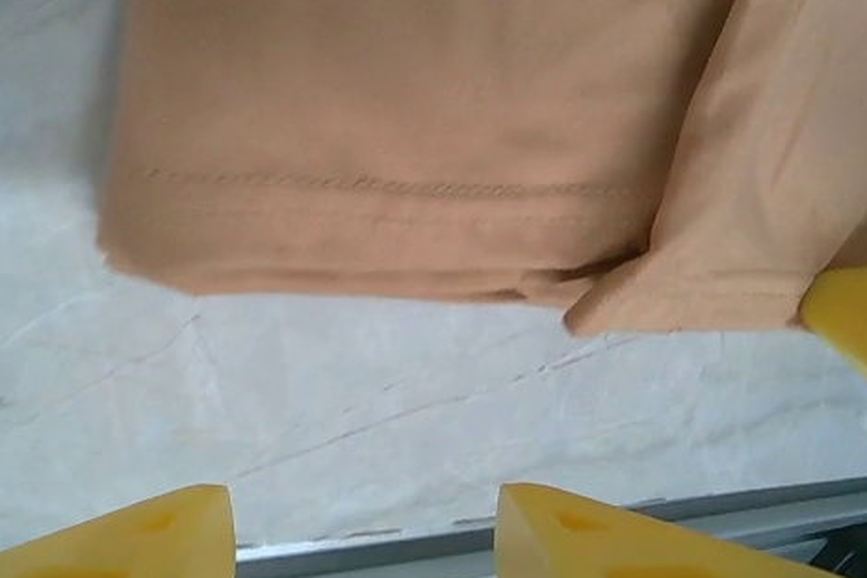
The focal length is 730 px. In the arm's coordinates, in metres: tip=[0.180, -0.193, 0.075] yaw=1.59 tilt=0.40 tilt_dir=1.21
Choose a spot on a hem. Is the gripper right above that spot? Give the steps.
Hem: pixel (370, 216)
Spot straight below the gripper: (246, 264)
Gap right in the picture ≈ 0.025 m
Gap up in the picture ≈ 0.006 m
Picture right, in the arm's axes = (cos(yaw), sin(yaw)) = (cos(1.59), sin(1.59)) = (-0.019, 1.000)
Picture up, in the arm's axes = (-sin(yaw), cos(yaw)) = (-1.000, -0.019)
Move = gap right × picture right + gap up × picture up = 0.025 × (-0.019, 1.000) + 0.006 × (-1.000, -0.019) = (-0.006, 0.025) m
Goal = tip + move = (0.180, -0.193) + (-0.006, 0.025) = (0.174, -0.168) m
Distance to move = √((-0.006)² + 0.025²) = 0.026 m
Lined up (within 0.02 m)? 0.026 ≥ 0.02, so no
